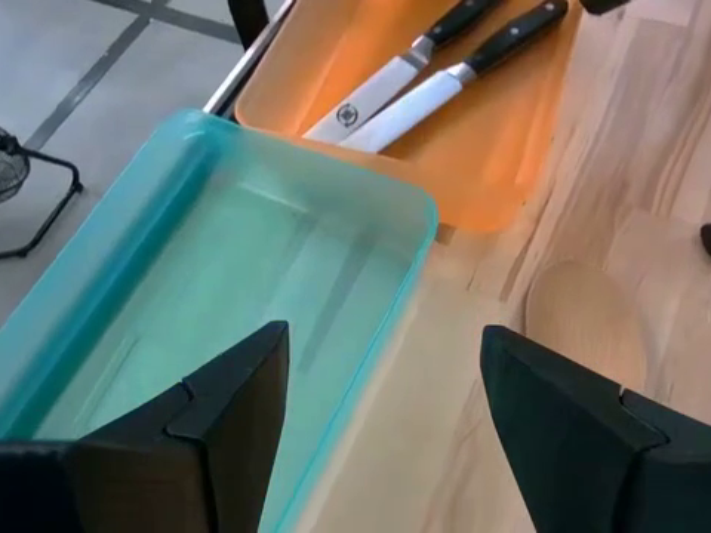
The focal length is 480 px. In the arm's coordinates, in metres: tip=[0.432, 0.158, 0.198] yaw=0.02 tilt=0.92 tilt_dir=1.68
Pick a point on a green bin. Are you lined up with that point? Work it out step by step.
Green bin: at (237, 250)
Where the gripper would land if it went straight down: (406, 480)
Offset right in the picture: about -0.105 m
Offset up in the picture: about 0.147 m
Picture right, in the arm's axes = (cos(yaw), sin(yaw)) = (cos(0.02), sin(0.02)) = (1.000, 0.020)
Picture up, in the arm's axes = (-sin(yaw), cos(yaw)) = (-0.020, 1.000)
Move = offset right * picture right + offset up * picture up = -0.105 * (1.000, 0.020) + 0.147 * (-0.020, 1.000) = (-0.108, 0.145) m
Goal = tip + move = (0.432, 0.158) + (-0.108, 0.145) = (0.324, 0.303) m
Distance to move = sqrt((-0.108)^2 + 0.145^2) = 0.181 m
Lined up (within 0.02 m)? 0.181 >= 0.02, so no
